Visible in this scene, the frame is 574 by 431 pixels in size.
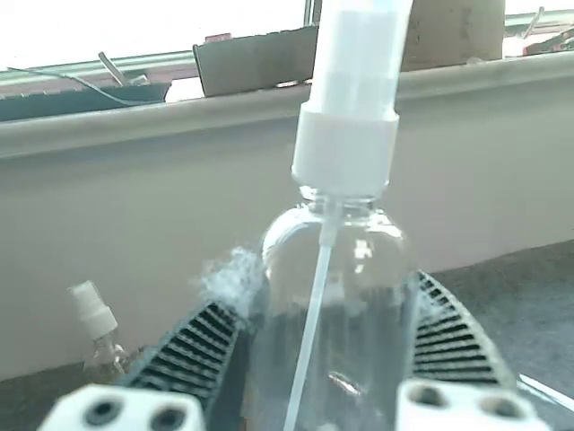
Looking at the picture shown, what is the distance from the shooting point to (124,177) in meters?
0.432

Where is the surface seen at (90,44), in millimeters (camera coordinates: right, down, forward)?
(-360, -312, 747)

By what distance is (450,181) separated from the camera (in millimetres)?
523

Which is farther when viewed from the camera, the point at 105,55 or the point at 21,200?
the point at 105,55

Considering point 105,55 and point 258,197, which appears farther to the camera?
point 105,55

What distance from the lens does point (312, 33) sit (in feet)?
1.325

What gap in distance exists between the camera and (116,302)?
46.2 centimetres

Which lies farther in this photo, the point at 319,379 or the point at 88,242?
the point at 88,242

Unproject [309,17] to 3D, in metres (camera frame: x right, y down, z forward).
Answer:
(0.049, -0.409, 0.846)

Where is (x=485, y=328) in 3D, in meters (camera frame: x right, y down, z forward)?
(0.205, 0.117, 0.417)

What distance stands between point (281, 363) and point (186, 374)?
27mm

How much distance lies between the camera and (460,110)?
50.0 cm

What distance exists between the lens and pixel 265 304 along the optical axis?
0.105 metres

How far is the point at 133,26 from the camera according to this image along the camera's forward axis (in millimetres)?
756

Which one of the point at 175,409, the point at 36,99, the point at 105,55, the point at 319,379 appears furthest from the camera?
the point at 105,55

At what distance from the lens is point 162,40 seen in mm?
775

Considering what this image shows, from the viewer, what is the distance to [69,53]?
2.440ft

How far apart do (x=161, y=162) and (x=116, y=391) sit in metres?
0.384

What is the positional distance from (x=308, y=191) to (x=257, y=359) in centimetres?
4.7

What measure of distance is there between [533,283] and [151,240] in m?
0.449

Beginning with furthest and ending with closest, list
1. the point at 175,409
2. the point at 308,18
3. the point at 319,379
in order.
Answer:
the point at 308,18 → the point at 319,379 → the point at 175,409

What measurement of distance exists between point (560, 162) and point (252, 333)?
59.6 cm

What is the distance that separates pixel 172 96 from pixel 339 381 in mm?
391
